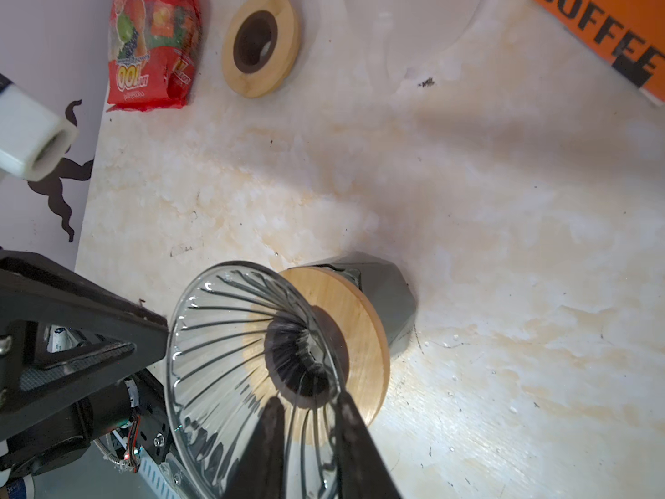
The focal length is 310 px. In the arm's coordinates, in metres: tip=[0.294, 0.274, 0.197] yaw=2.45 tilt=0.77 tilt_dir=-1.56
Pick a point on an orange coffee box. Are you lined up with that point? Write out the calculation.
Orange coffee box: pixel (621, 38)
Where the gripper would land, going straight down: (384, 349)
Gap right in the image: about 0.121 m
Gap up in the image: about 0.164 m
Image right, in the arm's axes = (cos(yaw), sin(yaw)) = (cos(2.45), sin(2.45)) = (-0.770, 0.638)
Image up, in the arm's axes = (-sin(yaw), cos(yaw)) = (-0.638, -0.770)
Move = gap right * image right + gap up * image up = 0.121 * (-0.770, 0.638) + 0.164 * (-0.638, -0.770) = (-0.198, -0.049) m
New position = tip + move = (0.294, 0.274) + (-0.198, -0.049) = (0.096, 0.225) m
Length of the move = sqrt((-0.198)^2 + (-0.049)^2) = 0.204 m
Lined up (within 0.02 m)? 0.204 >= 0.02, so no
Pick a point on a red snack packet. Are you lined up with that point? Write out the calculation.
Red snack packet: pixel (152, 43)
Where the gripper would land, going straight down: (384, 349)
Gap right in the image: about -0.300 m
Gap up in the image: about 0.302 m
Image right, in the arm's axes = (cos(yaw), sin(yaw)) = (cos(2.45), sin(2.45)) = (-0.770, 0.638)
Image up, in the arm's axes = (-sin(yaw), cos(yaw)) = (-0.638, -0.770)
Move = gap right * image right + gap up * image up = -0.300 * (-0.770, 0.638) + 0.302 * (-0.638, -0.770) = (0.038, -0.424) m
New position = tip + move = (0.294, 0.274) + (0.038, -0.424) = (0.332, -0.150) m
Length of the move = sqrt(0.038^2 + (-0.424)^2) = 0.426 m
Lined up (within 0.02 m)? 0.426 >= 0.02, so no
